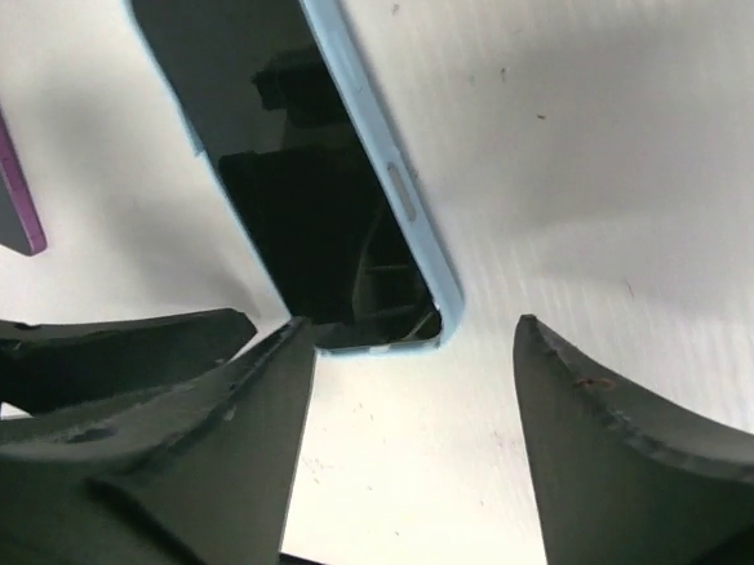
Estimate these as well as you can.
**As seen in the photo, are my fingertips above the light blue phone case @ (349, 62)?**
no

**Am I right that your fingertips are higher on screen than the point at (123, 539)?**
yes

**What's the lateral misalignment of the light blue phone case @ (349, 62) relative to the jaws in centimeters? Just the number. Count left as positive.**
1.9

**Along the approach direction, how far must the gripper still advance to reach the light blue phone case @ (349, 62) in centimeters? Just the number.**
6.5

